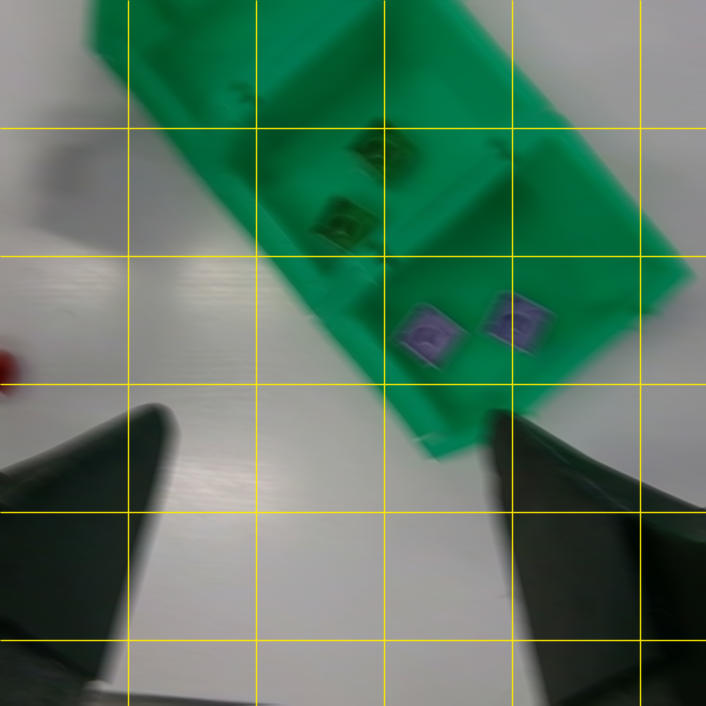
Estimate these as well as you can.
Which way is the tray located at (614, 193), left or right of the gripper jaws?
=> right
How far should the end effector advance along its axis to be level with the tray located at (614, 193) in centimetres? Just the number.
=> 18.8
